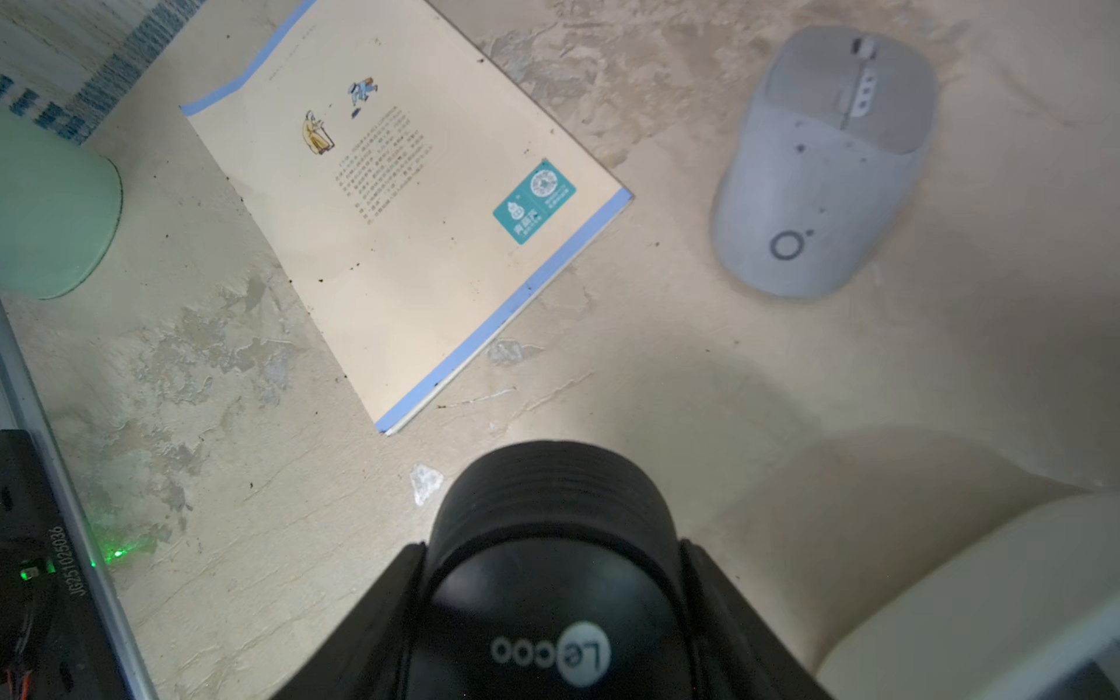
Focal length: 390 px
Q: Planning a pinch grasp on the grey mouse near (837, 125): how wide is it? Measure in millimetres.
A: approximately 62 millimetres
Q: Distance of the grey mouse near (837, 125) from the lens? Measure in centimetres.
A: approximately 13.8 centimetres
